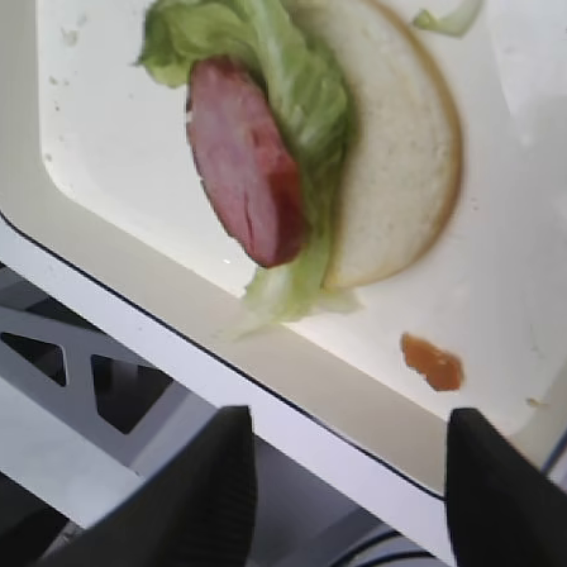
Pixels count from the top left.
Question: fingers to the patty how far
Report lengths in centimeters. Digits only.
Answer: 8.5

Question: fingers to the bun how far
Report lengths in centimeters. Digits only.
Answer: 8.9

